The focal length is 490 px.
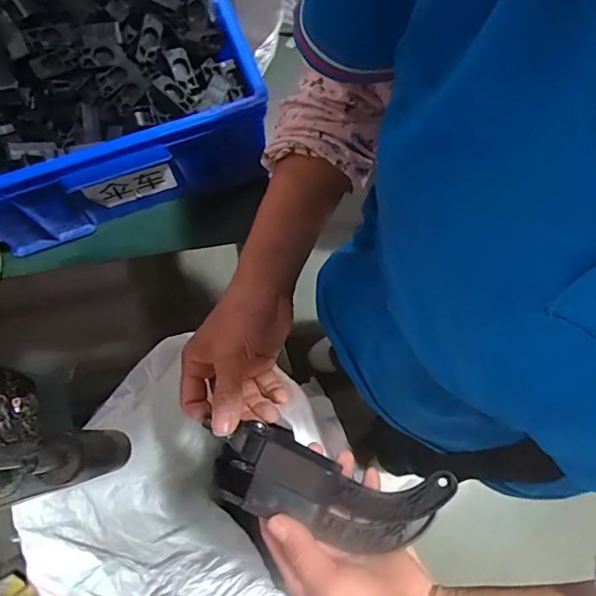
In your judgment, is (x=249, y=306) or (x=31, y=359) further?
(x=31, y=359)

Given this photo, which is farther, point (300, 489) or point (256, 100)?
point (256, 100)

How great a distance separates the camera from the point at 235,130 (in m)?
0.508

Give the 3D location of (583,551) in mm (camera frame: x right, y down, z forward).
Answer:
(576, 512, 980)

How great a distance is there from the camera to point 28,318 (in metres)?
1.197

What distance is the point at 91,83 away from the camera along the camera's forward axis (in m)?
0.483

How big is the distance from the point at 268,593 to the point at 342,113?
19.25 inches

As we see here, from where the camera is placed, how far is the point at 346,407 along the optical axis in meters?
1.194

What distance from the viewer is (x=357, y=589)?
0.308m

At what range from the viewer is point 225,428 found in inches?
13.73

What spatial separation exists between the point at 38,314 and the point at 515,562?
1.232m

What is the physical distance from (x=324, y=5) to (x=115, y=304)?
1.199 meters

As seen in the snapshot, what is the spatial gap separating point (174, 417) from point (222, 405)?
0.400 meters

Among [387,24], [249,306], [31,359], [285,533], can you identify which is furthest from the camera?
[31,359]

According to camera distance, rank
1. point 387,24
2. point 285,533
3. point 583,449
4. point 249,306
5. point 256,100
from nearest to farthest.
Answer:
point 583,449
point 387,24
point 285,533
point 249,306
point 256,100

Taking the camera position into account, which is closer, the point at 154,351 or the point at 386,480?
the point at 154,351

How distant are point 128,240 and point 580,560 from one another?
1.047 metres

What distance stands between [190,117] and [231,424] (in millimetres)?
296

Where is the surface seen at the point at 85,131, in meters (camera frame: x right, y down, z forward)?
(-0.220, -0.172, 0.502)

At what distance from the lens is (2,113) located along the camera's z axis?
45.4cm

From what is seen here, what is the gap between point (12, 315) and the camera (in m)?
1.166

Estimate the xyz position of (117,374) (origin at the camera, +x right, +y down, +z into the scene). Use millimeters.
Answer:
(-487, 206, 1305)

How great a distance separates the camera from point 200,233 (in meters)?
0.591
